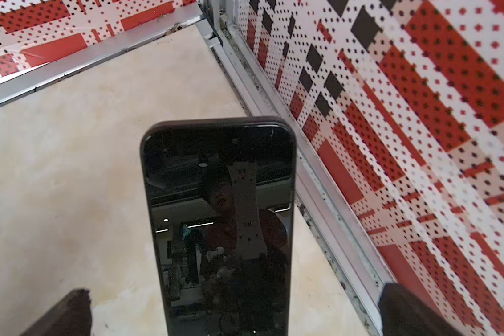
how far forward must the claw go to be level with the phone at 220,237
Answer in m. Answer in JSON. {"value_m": 0.050}
